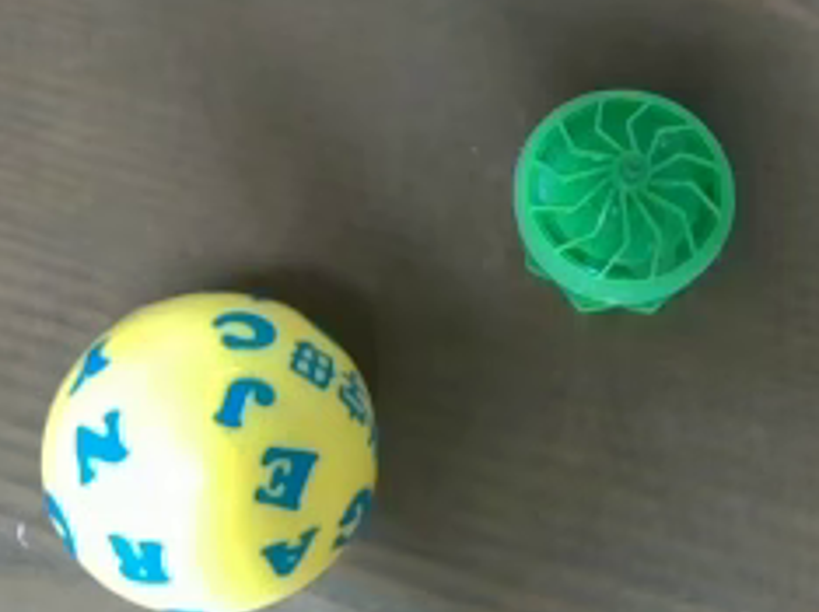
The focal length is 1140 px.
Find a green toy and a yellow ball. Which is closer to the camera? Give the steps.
Green toy: pixel (621, 169), depth ≈ 26.2 cm
Yellow ball: pixel (208, 438), depth ≈ 20.6 cm
Comparison: 20.6 < 26.2
Closer to the camera: yellow ball
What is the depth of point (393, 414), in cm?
27.4
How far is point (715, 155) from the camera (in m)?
0.27
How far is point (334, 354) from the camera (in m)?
0.23
